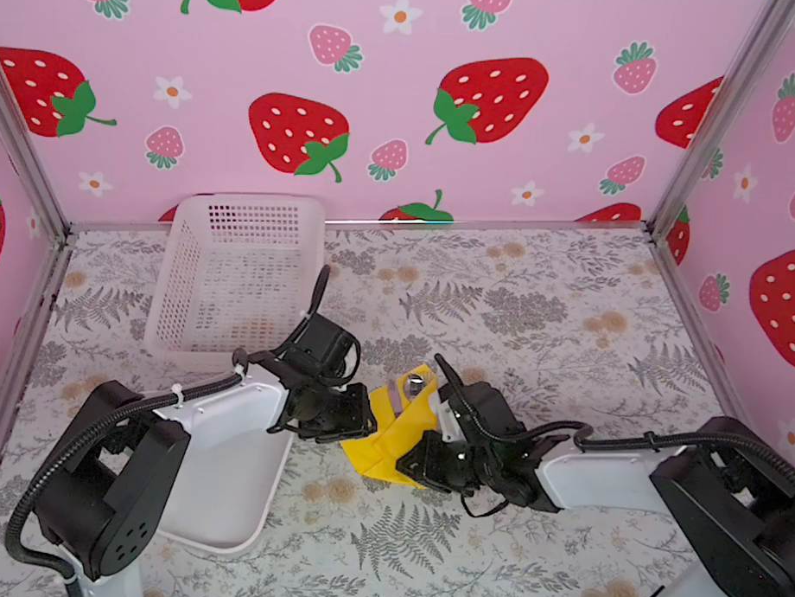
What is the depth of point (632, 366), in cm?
104.1
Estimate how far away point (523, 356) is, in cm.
105.4
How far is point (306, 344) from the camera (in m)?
0.761
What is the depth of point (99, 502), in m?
0.485
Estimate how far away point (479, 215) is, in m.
1.277
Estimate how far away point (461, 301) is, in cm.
113.2
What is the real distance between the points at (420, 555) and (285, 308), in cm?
46.4
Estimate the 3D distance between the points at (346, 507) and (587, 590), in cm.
32.9
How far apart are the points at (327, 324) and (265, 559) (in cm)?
34.3
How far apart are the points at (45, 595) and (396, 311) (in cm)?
67.4
